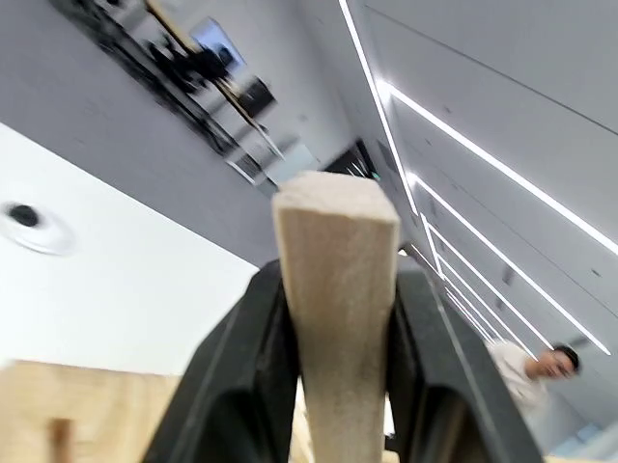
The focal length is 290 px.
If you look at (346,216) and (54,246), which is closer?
(346,216)

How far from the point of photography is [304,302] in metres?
0.065

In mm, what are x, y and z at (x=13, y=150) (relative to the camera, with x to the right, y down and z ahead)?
(-342, -105, 316)

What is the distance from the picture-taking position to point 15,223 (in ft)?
0.880

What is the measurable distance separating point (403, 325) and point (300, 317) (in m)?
0.023

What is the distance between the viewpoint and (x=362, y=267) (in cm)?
6.1

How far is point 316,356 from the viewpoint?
0.237ft

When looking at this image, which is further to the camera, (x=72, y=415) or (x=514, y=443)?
(x=72, y=415)

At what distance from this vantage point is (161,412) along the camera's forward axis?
25.5cm

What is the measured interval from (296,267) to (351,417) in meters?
0.050

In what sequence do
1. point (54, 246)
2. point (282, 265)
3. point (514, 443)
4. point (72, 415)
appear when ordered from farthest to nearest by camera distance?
point (54, 246)
point (72, 415)
point (282, 265)
point (514, 443)

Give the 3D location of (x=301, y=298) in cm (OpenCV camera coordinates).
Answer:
(-0.5, 1.2, 6.5)

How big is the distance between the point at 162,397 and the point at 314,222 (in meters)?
0.290

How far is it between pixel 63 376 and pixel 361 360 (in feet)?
0.819

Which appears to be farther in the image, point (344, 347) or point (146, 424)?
point (146, 424)

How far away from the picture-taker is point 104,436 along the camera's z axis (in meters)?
0.209

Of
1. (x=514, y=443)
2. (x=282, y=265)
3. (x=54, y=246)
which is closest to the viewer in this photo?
(x=514, y=443)

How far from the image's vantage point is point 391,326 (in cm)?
6.8

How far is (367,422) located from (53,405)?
9.04 inches

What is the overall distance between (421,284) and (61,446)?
252 millimetres

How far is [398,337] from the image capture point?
0.061 m

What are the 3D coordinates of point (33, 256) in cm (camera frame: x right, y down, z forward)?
(-26.4, 0.9, 26.4)

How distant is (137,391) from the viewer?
0.252 metres
